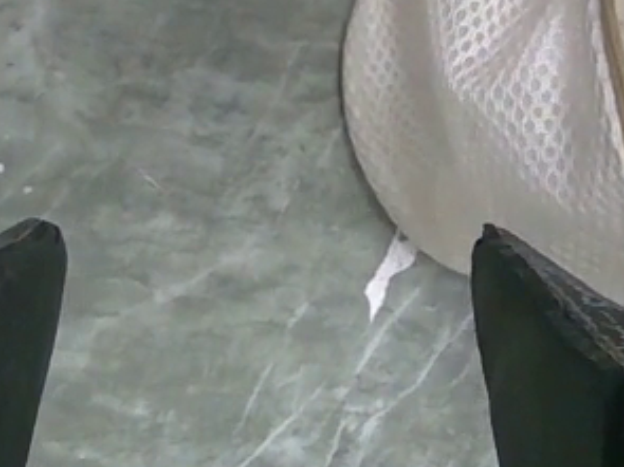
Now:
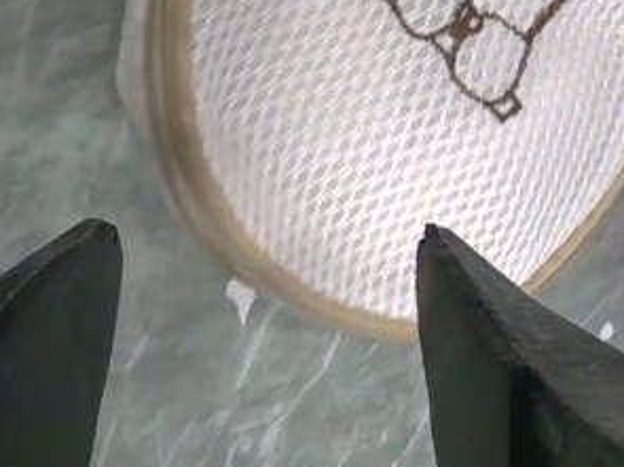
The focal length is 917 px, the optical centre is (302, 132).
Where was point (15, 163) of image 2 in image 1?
[263, 145]
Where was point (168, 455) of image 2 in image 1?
[299, 407]
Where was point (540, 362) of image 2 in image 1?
on the gripper
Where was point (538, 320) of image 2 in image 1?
on the gripper
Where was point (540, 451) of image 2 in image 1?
on the gripper
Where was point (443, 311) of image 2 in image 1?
on the gripper
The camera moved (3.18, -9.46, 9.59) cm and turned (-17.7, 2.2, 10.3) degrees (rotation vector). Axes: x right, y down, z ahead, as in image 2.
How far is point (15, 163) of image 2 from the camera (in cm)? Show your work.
Match in image 1: (263, 145)
Lens distortion: small
Without the rotation = (263, 145) rotated by (17.7, -2.2, -10.3) degrees = (202, -135)
Disparity in y = -135 - 163 = -298 px
Pixels from centre = -135 - 132 = -267 px
Depth = (focal length × move down - pixels from centre × move ahead) / disparity = (917 × (-9.46) - (-267) × 9.59) / (-298) = (-8674.82 - (-2560.53)) / (-298) = -6114.29 / (-298) = 20.5 cm
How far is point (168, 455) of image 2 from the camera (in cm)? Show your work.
Match in image 1: (299, 407)
Lens distortion: small
Without the rotation = (299, 407) rotated by (17.7, -2.2, -10.3) degrees = (287, 117)
Disparity in y = 117 - 455 = -338 px
Pixels from centre = 117 - 132 = -15 px
Depth = (focal length × move down - pixels from centre × move ahead) / disparity = (917 × (-9.46) - (-15) × 9.59) / (-338) = (-8674.82 - (-143.85)) / (-338) = -8530.97 / (-338) = 25.2 cm
